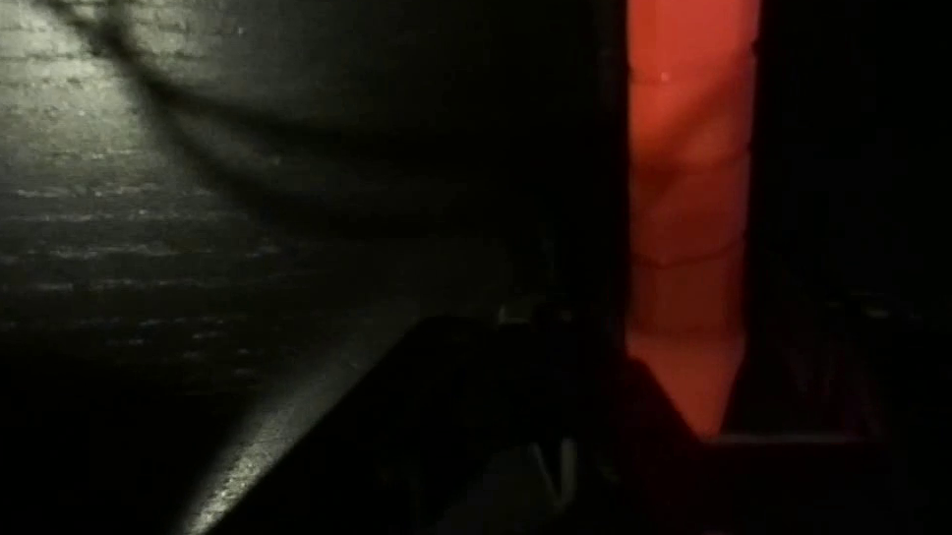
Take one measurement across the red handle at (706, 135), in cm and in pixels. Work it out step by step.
Physical size ≈ 2.4 cm
Edges: (629, 135), (751, 135)
Size in the image = 751 − 629 = 122 px
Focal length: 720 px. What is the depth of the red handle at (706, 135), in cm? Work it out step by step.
Distance from the camera = focal length × physical size ÷ size in the image = 720 × 2.4 ÷ 122 = 14.2 cm
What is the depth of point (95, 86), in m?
0.14
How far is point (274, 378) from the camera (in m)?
0.17
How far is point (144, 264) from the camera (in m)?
0.16
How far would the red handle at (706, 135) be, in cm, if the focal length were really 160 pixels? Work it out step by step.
Distance from the camera = focal length × physical size ÷ size in the image = 160 × 2.4 ÷ 122 = 3.1 cm
